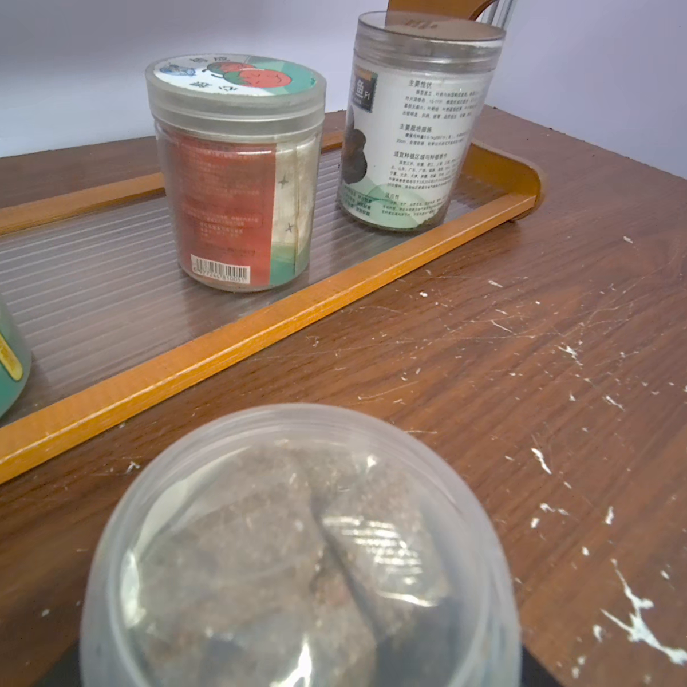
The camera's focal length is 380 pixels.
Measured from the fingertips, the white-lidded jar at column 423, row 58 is 24.7 cm away.
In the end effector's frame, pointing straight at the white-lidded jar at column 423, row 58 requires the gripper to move up.
